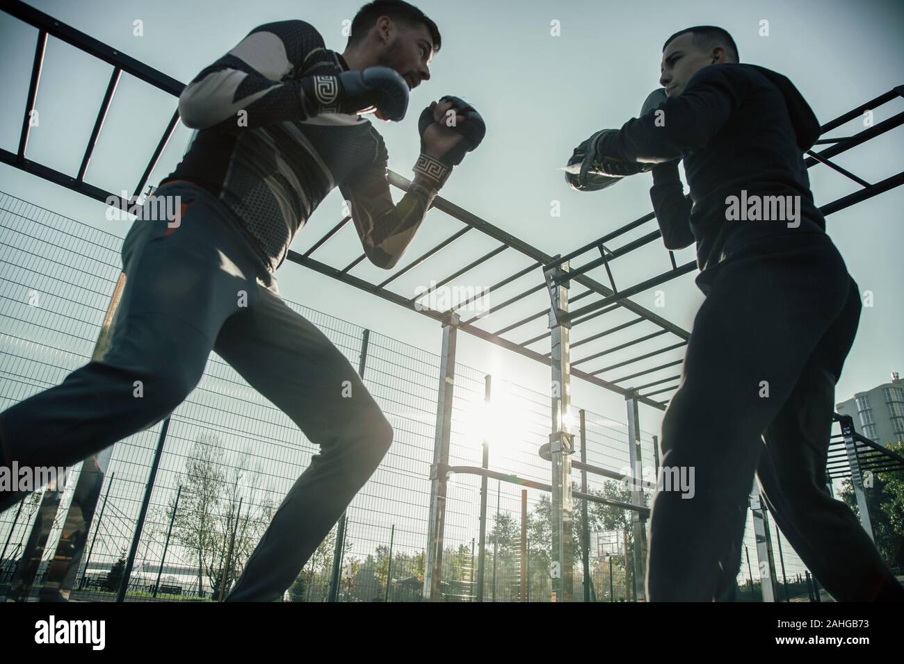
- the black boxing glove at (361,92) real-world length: 0.25m
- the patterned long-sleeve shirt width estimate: 0.48m
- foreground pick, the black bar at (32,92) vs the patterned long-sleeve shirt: The patterned long-sleeve shirt
